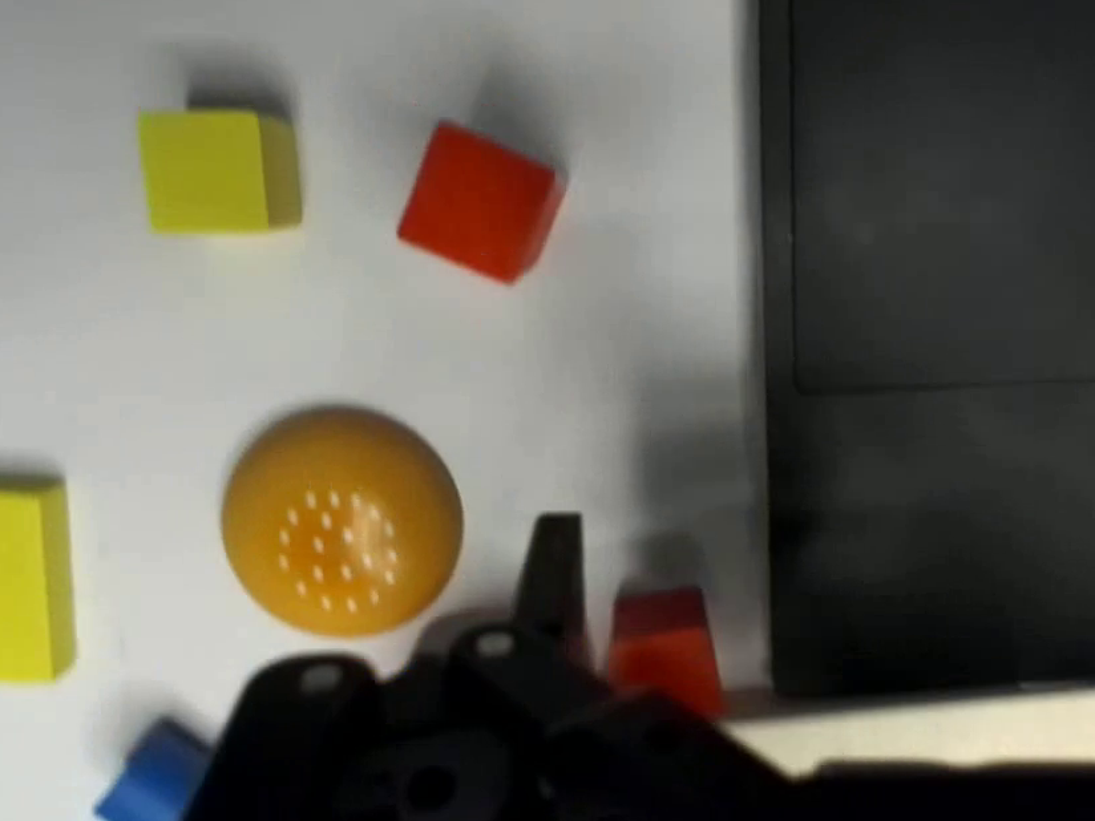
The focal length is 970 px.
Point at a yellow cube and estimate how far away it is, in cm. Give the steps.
Pixel: (222, 187)
Opposite edges: (219, 110), (222, 231)
Apparent size = √((222 - 219)² + (231 - 110)²) = 121 px
True size ≈ 2.9 cm
Depth = focal length × true size / apparent size = 970 × 2.9 / 121 = 23.2 cm
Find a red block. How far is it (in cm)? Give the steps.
Pixel: (488, 194)
Opposite edges: (417, 178), (548, 232)
Apparent size = √((548 - 417)² + (232 - 178)²) = 142 px
True size ≈ 3.2 cm
Depth = focal length × true size / apparent size = 970 × 3.2 / 142 = 21.9 cm
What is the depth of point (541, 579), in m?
0.133
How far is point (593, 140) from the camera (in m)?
0.272
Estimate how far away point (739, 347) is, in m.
0.289
